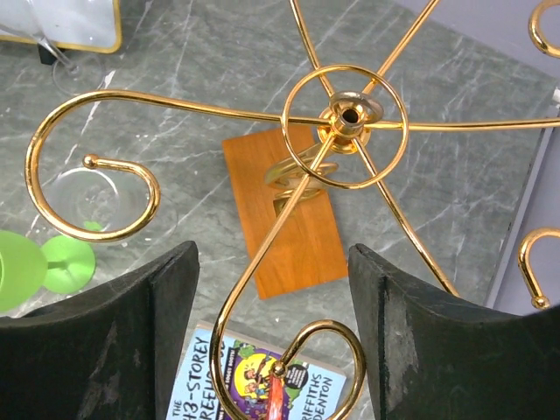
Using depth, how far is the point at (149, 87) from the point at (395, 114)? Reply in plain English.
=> My estimate is 34.8 cm.
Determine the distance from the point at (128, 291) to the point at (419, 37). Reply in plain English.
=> Close to 55.9 cm.
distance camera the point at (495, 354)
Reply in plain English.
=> Depth: 5.1 cm.
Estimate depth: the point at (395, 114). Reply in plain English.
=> That's 49.4 cm.
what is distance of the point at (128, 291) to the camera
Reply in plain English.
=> Roughly 8.9 cm.
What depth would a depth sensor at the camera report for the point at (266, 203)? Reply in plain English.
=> Close to 44.7 cm.
